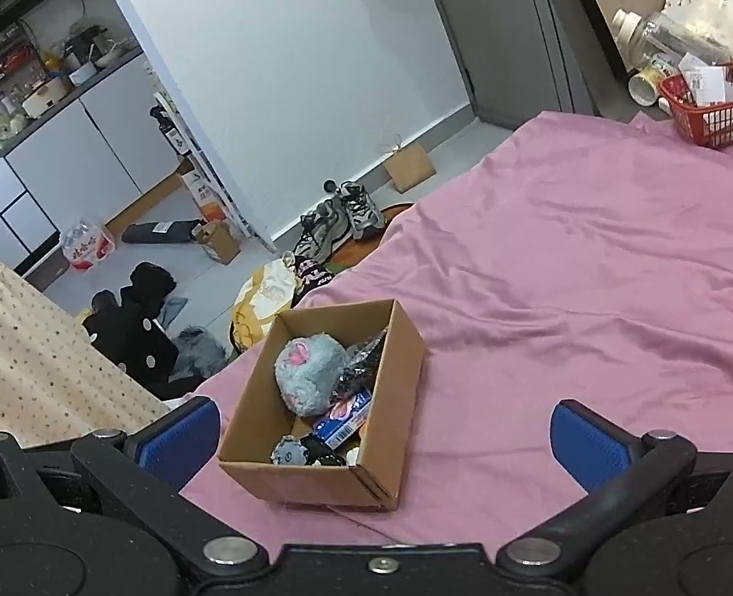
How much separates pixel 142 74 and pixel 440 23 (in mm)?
1461

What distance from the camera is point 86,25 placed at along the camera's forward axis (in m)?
2.123

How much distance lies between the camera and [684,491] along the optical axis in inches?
2.96

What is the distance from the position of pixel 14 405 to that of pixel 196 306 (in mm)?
1033

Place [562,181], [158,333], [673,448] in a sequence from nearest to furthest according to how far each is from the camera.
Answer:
1. [673,448]
2. [562,181]
3. [158,333]

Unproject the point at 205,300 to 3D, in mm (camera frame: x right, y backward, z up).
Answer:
(-528, -1640, -11)

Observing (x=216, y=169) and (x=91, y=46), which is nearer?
(x=216, y=169)

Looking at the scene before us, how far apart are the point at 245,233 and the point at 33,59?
5.638 feet

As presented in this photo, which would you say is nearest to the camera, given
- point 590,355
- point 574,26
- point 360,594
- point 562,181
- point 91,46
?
point 360,594

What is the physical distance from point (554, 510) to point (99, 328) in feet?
4.439

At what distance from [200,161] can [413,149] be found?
28.13 inches

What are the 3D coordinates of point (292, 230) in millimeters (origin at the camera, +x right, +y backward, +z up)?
(-232, -1606, 210)

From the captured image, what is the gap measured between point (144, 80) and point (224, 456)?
2289mm

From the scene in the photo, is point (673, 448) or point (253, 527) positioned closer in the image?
point (673, 448)

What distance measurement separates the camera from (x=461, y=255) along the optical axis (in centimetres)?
64.1

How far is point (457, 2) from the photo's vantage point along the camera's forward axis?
1.456 m

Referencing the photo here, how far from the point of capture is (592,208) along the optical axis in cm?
59.2

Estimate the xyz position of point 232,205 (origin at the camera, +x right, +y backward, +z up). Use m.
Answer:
(-0.470, -1.739, 0.320)

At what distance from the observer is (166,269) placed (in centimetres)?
190.3

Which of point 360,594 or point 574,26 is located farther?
point 574,26

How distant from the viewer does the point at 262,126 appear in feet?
4.723

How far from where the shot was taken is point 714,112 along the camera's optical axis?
0.551 meters

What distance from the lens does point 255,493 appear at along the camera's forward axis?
467 mm
